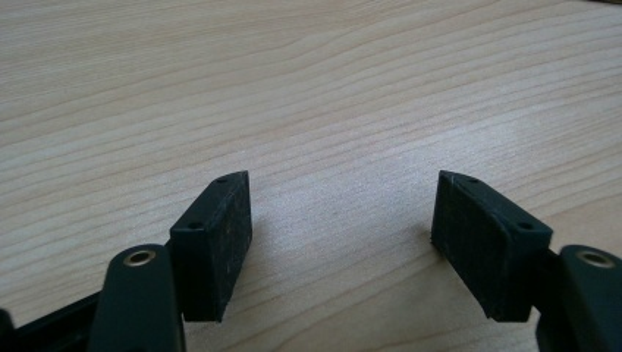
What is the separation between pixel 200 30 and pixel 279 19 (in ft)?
0.137

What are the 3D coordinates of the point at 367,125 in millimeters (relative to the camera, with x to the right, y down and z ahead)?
(24, -21, 133)

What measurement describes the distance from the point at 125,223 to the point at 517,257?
11.9 cm

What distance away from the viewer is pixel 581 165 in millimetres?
123

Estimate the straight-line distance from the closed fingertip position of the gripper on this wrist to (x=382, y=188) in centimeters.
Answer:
1.8

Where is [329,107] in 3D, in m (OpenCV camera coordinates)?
(0.008, -0.030, 0.138)

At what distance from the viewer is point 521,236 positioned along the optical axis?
6.3 centimetres

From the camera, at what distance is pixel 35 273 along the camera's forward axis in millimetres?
105

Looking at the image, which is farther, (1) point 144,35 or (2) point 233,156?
(1) point 144,35

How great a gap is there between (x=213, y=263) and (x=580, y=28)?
20.8 centimetres

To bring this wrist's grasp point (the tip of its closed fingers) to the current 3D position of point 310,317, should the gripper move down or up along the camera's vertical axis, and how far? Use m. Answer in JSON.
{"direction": "down", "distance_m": 0.036}

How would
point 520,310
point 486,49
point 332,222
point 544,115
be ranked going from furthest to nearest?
point 486,49 → point 544,115 → point 332,222 → point 520,310

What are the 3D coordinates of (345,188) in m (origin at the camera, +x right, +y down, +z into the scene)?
(0.013, 0.005, 0.119)

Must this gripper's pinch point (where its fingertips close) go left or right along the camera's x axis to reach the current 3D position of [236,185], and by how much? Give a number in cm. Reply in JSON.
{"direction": "left", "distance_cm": 2.9}

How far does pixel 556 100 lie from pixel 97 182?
194mm

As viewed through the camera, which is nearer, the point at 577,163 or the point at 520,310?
the point at 520,310

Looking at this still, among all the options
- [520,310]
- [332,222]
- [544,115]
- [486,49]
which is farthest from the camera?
[486,49]

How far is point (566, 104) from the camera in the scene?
138 millimetres

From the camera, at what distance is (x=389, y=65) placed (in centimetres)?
15.1

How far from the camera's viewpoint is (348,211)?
0.114 meters

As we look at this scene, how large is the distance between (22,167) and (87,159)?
0.98 inches

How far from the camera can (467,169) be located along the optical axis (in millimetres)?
123

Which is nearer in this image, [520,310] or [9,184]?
[520,310]

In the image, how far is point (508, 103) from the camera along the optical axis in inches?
5.45

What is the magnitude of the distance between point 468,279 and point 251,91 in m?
0.112

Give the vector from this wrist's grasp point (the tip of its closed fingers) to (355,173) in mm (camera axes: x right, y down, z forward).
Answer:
(7, -8, 9)

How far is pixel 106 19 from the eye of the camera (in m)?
0.171
